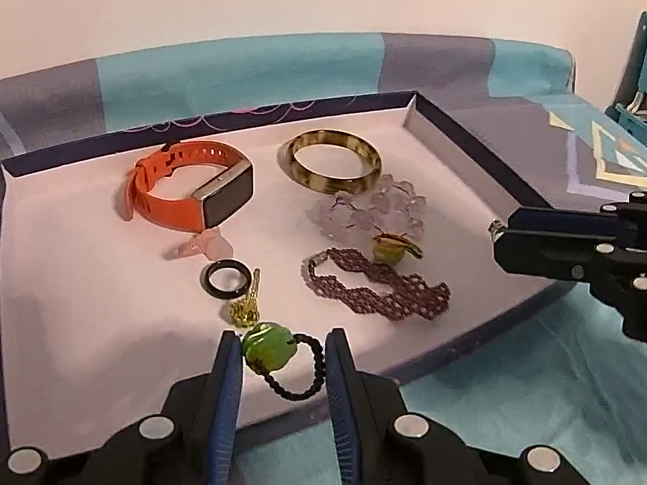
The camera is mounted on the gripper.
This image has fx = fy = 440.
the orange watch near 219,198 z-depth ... 223mm
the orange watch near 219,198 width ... 69mm
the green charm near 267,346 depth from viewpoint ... 118mm
